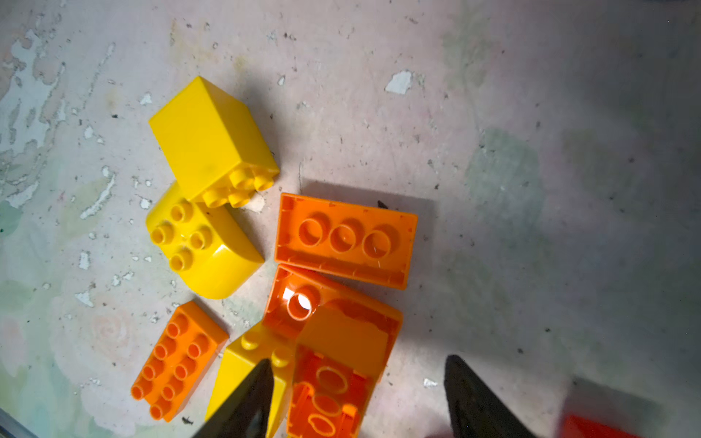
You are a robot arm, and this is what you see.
Q: If the left half of the photo were blacked out, could you still see the orange brick at (191, 342)?
A: no
Q: If a loop walks image rows from top to bottom, which of the orange brick at (191, 342) or the studded yellow brick at (205, 130) does it hit last?
A: the orange brick
Q: After spinning the image a full circle, would the orange brick at (191, 342) lie right or left of centre?
A: left
Q: Would nudging the camera rightward bring the studded yellow brick at (205, 130) closer to the middle of the view?
A: no
